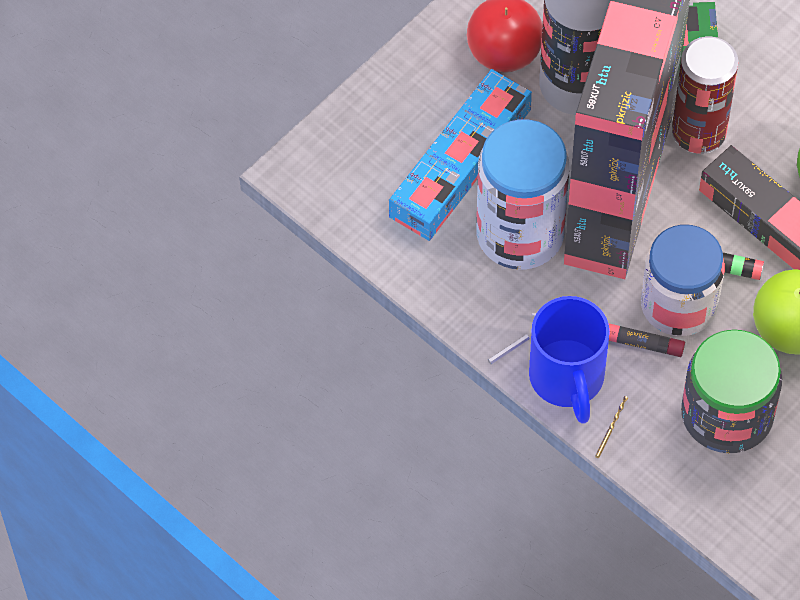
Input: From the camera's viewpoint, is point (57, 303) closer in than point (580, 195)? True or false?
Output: false
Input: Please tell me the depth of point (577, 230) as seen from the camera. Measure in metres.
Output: 2.81
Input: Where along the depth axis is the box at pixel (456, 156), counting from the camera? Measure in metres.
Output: 2.89
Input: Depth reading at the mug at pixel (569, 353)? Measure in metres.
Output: 2.83
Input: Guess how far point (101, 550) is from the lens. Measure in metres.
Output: 2.82
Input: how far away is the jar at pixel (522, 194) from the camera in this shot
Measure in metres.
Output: 2.75
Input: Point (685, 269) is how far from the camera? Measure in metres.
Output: 2.76
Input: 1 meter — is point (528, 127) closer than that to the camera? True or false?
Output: false
